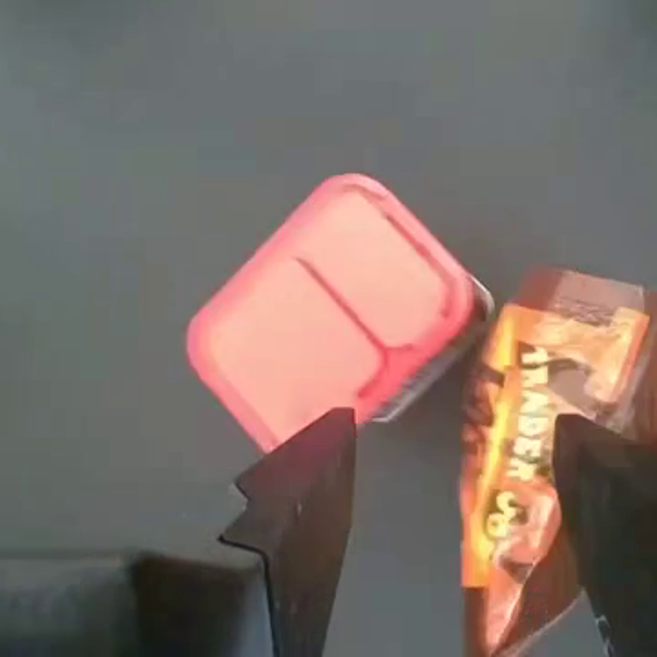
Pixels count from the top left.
**Question:** Sighting down the gripper, is the orange-red crinkly taco sachet located at (542, 448) within 40 mm of that line?
**Answer:** Yes.

**Question:** What movement along the gripper's own three axes takes its tips to the bright pink square-lidded paprika tin located at (333, 311)?
**Answer:** Left: 27 mm; up: 10 mm; forward: 41 mm.

**Question:** the depth at the orange-red crinkly taco sachet located at (542, 448)?
**Answer:** Around 116 mm.

